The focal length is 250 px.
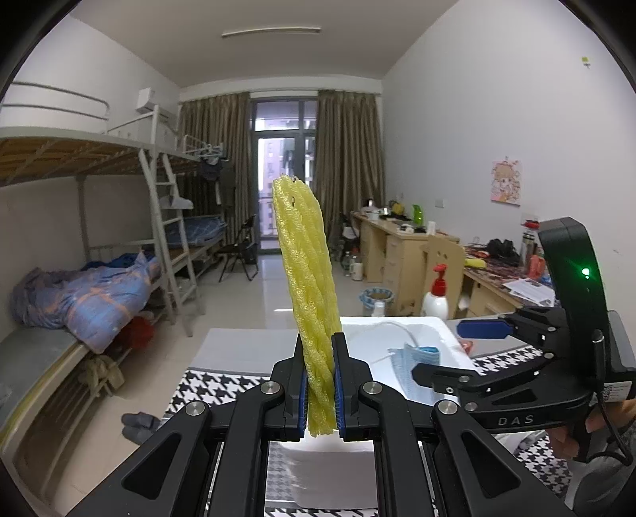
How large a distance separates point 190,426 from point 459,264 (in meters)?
1.235

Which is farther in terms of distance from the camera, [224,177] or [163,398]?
[224,177]

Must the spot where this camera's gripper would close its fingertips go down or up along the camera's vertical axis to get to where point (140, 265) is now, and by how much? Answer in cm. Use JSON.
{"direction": "up", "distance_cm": 10.5}

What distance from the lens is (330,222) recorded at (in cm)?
375.9

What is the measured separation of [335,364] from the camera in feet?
0.297

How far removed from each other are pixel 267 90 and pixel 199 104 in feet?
3.782

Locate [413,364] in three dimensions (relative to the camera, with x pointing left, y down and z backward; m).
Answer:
(-0.071, 0.067, -0.168)

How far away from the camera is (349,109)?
126.38 inches

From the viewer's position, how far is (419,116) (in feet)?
7.325

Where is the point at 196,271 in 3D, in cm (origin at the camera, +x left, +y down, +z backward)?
(155.0, -6.4, -278.1)

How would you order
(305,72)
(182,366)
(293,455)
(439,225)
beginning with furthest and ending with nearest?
(305,72) → (439,225) → (182,366) → (293,455)

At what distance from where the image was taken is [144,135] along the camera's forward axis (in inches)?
87.70

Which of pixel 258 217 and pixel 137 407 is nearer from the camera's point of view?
pixel 137 407

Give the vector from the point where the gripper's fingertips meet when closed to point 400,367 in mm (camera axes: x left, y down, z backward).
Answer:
(-64, 37, -47)

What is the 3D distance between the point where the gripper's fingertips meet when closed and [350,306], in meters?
2.196

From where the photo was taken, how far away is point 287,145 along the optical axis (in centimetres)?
354.9

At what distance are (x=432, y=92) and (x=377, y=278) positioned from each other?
2225 mm

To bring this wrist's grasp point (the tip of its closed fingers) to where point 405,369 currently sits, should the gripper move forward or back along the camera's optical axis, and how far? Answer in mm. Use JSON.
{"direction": "forward", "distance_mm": 43}

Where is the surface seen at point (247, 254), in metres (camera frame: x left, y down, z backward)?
(1.023, -0.319, -3.342)

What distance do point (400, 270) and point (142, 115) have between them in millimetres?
2510

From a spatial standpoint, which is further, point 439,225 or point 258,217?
point 258,217

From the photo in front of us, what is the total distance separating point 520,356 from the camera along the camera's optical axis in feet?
1.326

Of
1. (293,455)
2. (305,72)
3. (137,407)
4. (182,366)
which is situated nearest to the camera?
(293,455)

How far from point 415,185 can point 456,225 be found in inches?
37.97

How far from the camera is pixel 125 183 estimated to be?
206.3cm

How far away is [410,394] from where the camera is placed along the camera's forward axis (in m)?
0.169

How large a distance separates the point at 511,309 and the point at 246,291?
2419 mm
